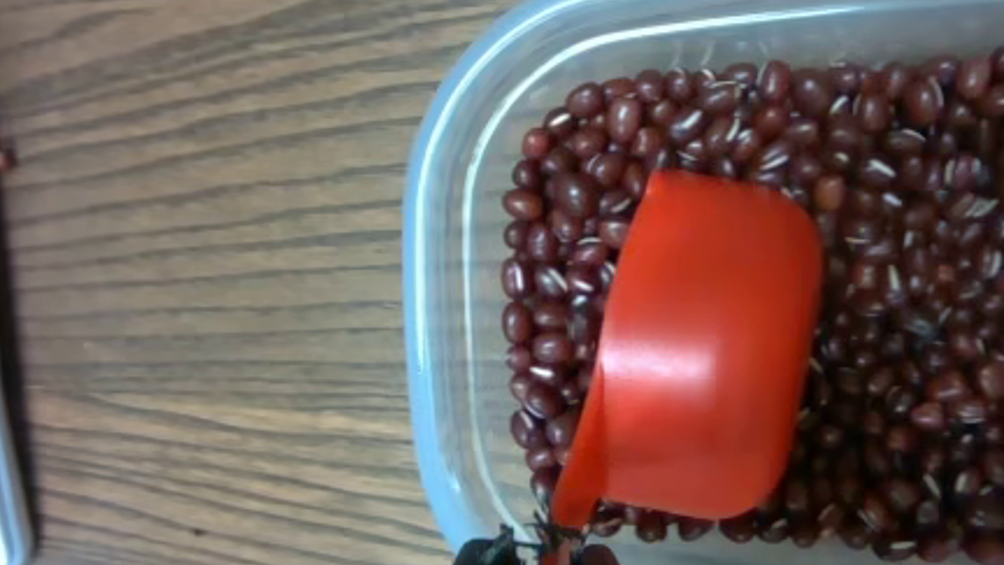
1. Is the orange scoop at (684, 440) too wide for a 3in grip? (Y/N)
N.
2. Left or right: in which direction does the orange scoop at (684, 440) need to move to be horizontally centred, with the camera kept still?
left
